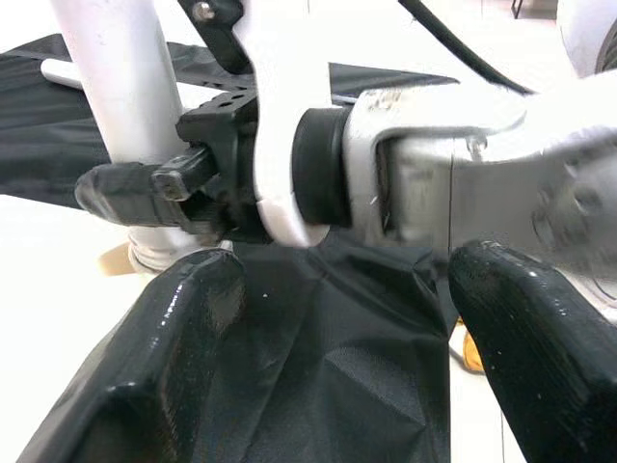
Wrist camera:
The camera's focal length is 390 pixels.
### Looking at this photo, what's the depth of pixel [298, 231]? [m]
Depth: 0.137 m.

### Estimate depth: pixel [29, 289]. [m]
It's roughly 0.214 m from the lens.

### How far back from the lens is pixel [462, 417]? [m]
Pixel [462, 417] sits about 0.188 m away.

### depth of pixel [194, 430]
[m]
Approximately 0.068 m.

